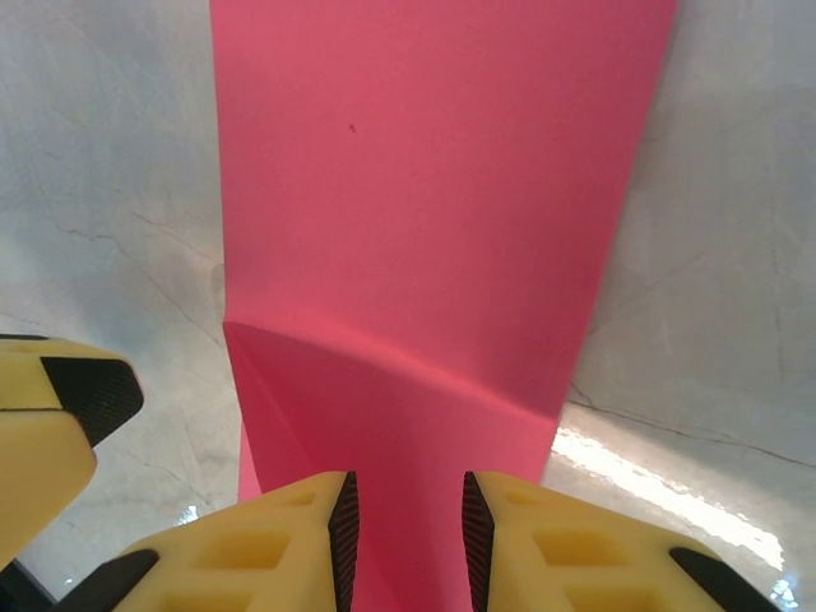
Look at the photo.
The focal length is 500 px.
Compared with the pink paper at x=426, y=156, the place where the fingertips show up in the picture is lower.
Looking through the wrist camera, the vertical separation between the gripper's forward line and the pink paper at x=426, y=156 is 5.3 cm up.
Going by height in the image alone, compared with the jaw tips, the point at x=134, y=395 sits higher.
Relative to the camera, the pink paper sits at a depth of 11.2 cm.
